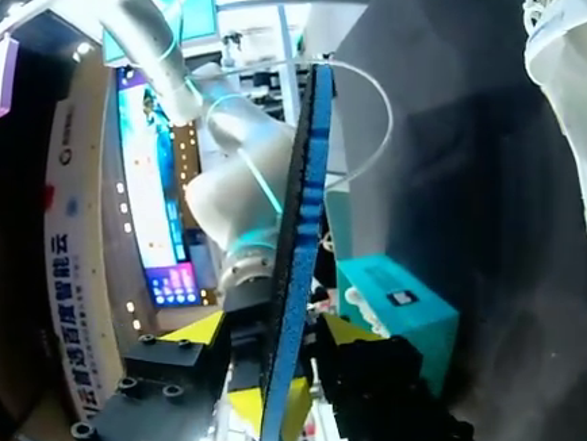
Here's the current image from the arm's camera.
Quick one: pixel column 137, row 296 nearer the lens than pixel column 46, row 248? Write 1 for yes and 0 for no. 0
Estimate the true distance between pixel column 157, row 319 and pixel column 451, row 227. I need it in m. Approximately 7.33 m.
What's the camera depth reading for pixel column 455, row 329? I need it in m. Approximately 0.43 m.
